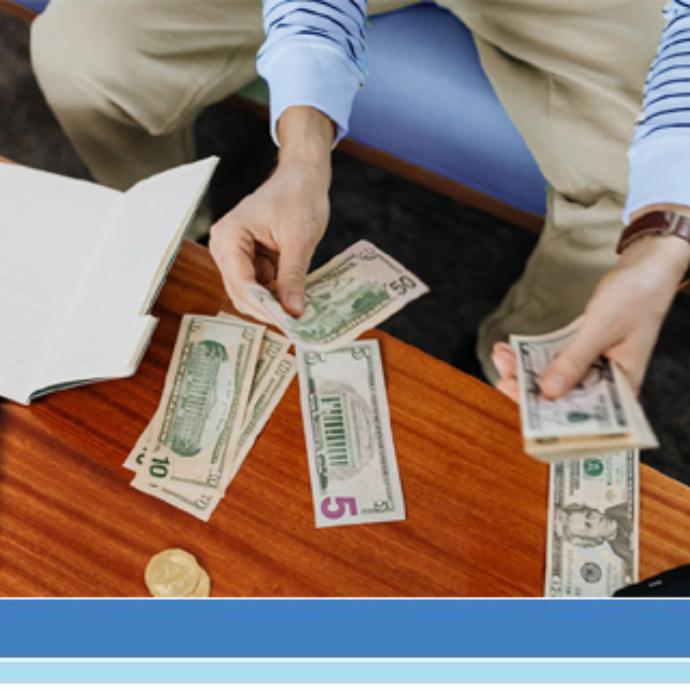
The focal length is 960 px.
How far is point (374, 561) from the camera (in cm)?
69.8
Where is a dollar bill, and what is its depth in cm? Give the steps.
Location: (249, 432)
Edge pixels: (160, 499), (290, 352)
Span in pixels = √((290 − 160)² + (499 − 352)²) = 196 px
Real span ≈ 15.4 cm
Depth = focal length × real span ÷ span in pixels = 960 × 15.4 ÷ 196 = 75.4 cm
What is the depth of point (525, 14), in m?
0.999
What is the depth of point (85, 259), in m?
0.799
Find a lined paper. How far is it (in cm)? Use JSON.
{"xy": [50, 281], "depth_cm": 79.1}
